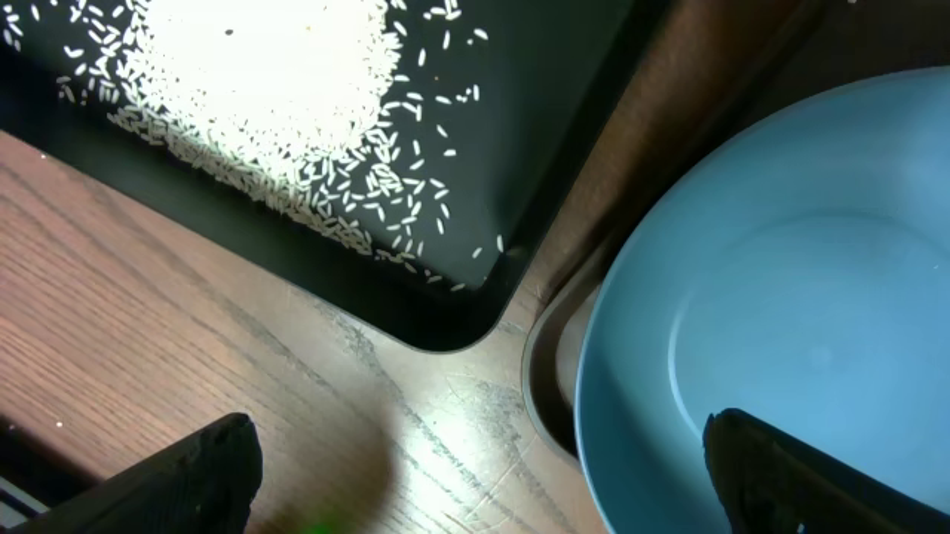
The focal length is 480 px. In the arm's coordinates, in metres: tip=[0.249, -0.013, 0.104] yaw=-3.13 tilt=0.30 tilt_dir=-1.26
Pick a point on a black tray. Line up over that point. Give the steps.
Black tray: pixel (552, 67)
Going straight down, the gripper lands at: (496, 323)
Gap right in the picture ≈ 0.019 m
Gap up in the picture ≈ 0.094 m
Picture right, in the arm's axes = (cos(yaw), sin(yaw)) = (cos(-3.13), sin(-3.13)) = (-1.000, -0.012)
Picture up, in the arm's axes = (-sin(yaw), cos(yaw)) = (0.012, -1.000)
Move = gap right * picture right + gap up * picture up = 0.019 * (-1.000, -0.012) + 0.094 * (0.012, -1.000) = (-0.018, -0.094) m
Target = tip + move = (0.249, -0.013) + (-0.018, -0.094) = (0.231, -0.107) m
Distance to move = sqrt((-0.018)^2 + (-0.094)^2) = 0.096 m
Lined up before moving (within 0.02 m)? 0.096 >= 0.02, so no
